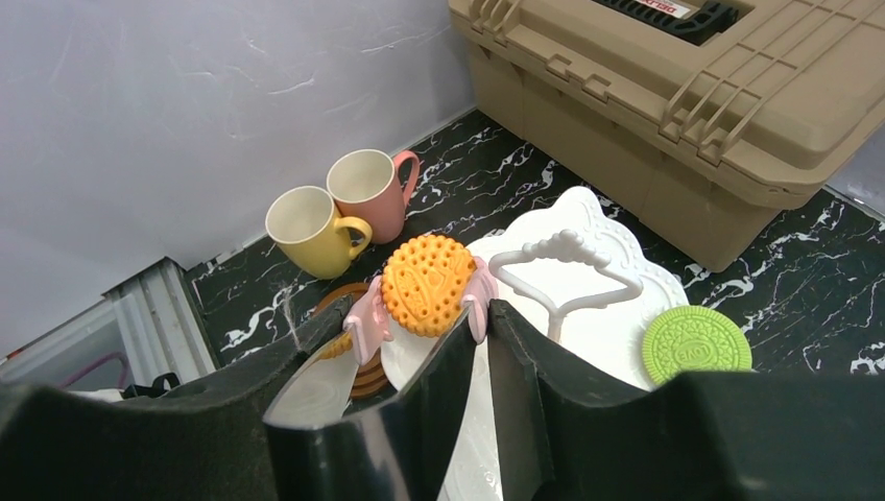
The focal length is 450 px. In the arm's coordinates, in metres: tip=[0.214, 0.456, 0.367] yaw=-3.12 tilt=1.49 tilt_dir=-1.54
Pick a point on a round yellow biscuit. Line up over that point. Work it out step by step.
Round yellow biscuit: at (428, 270)
Spot straight below the gripper: (419, 308)
Gap right in the picture ≈ 0.004 m
Gap up in the picture ≈ 0.012 m
Picture right, in the arm's axes = (cos(yaw), sin(yaw)) = (cos(-3.12), sin(-3.12)) = (-1.000, -0.022)
Picture up, in the arm's axes = (-sin(yaw), cos(yaw)) = (0.022, -1.000)
Move = gap right × picture right + gap up × picture up = 0.004 × (-1.000, -0.022) + 0.012 × (0.022, -1.000) = (-0.004, -0.012) m
New position = tip + move = (0.214, 0.456) + (-0.004, -0.012) = (0.210, 0.444) m
Length of the move = √((-0.004)² + (-0.012)²) = 0.013 m
Lined up before the move (within 0.02 m)? 0.013 < 0.02, so yes
